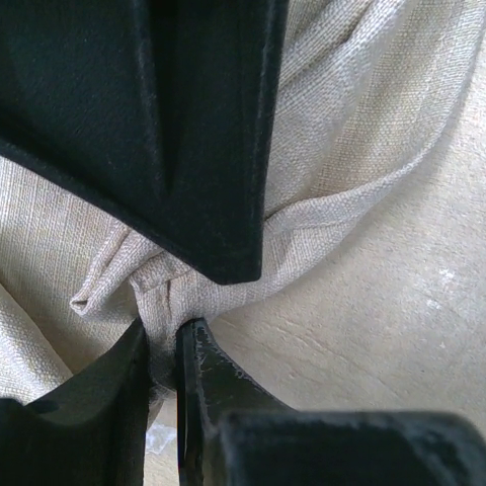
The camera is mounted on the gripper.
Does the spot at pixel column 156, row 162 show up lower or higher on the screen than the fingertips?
higher

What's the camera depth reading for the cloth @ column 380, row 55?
12.4 cm

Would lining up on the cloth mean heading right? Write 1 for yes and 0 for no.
1

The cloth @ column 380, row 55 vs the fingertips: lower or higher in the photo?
higher

